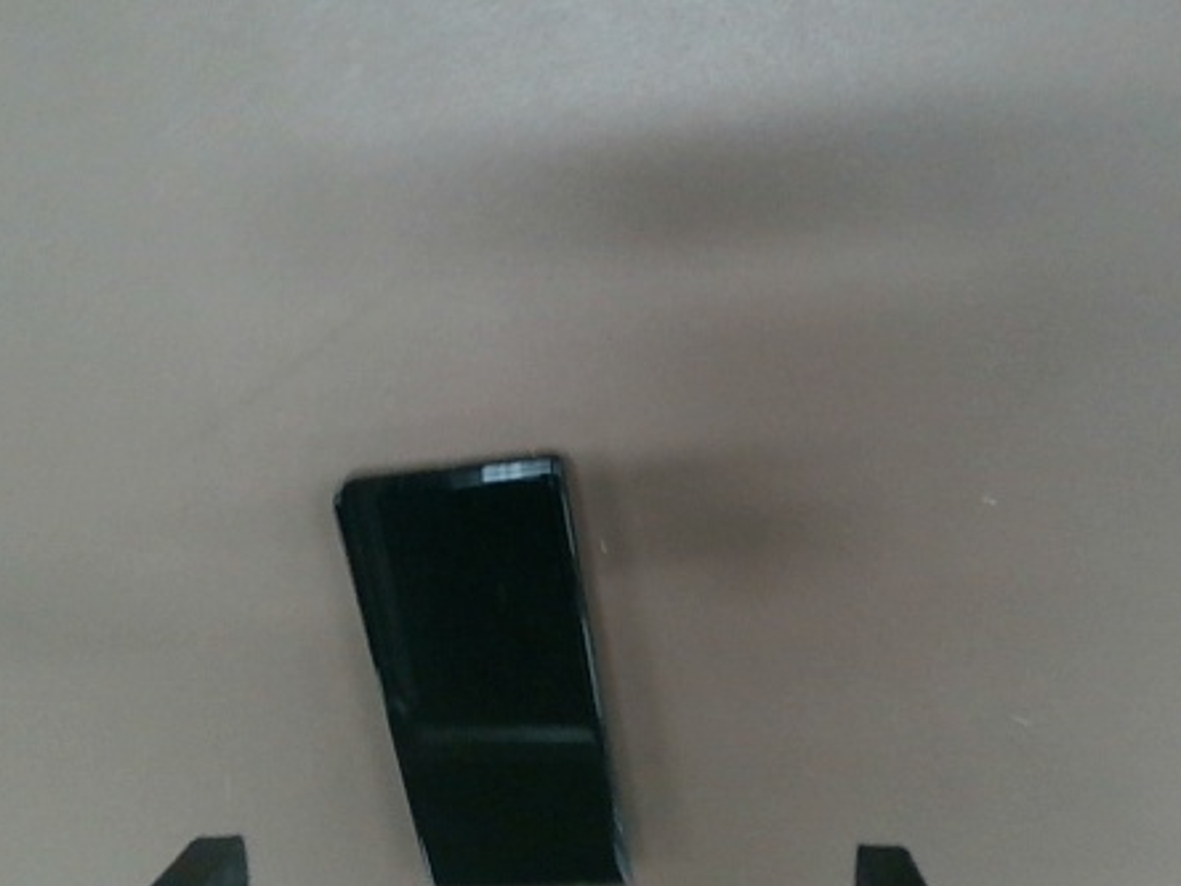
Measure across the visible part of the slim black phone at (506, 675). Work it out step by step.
Real size ≈ 7.1 cm
Edges: (383, 695), (593, 662)
Size in pixels = √((593 − 383)² + (695 − 662)²) = 213 px
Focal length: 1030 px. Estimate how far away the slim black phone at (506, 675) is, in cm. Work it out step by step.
Distance from the camera = focal length × real size / size in pixels = 1030 × 7.1 / 213 = 34.3 cm
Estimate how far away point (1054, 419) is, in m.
0.301
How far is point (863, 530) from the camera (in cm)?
31.7
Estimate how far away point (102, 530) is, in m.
0.331
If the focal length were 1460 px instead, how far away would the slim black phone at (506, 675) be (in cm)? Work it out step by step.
Distance from the camera = focal length × real size / size in pixels = 1460 × 7.1 / 213 = 48.7 cm
